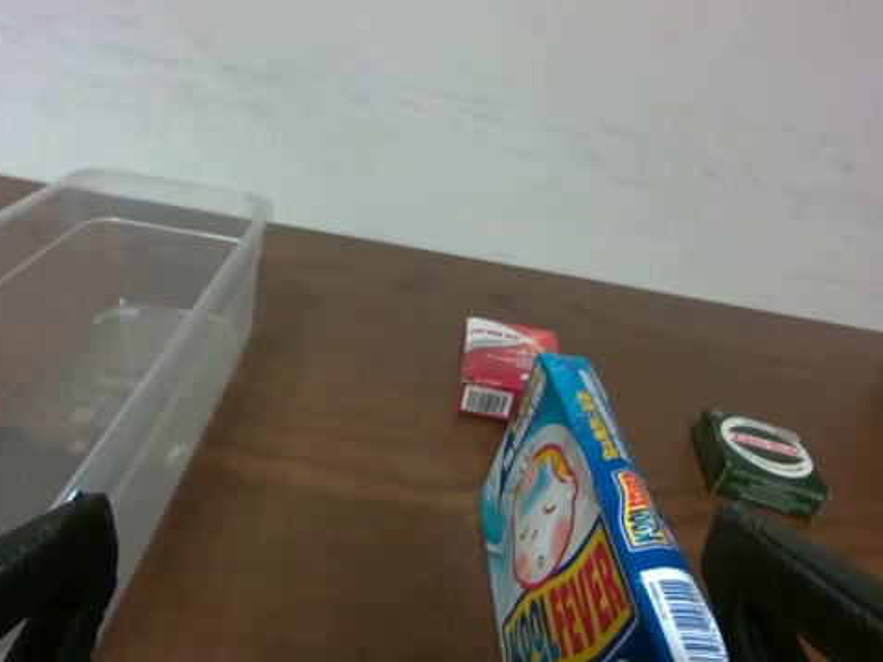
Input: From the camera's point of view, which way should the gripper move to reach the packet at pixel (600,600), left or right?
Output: right
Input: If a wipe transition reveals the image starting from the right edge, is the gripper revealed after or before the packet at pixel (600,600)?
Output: after
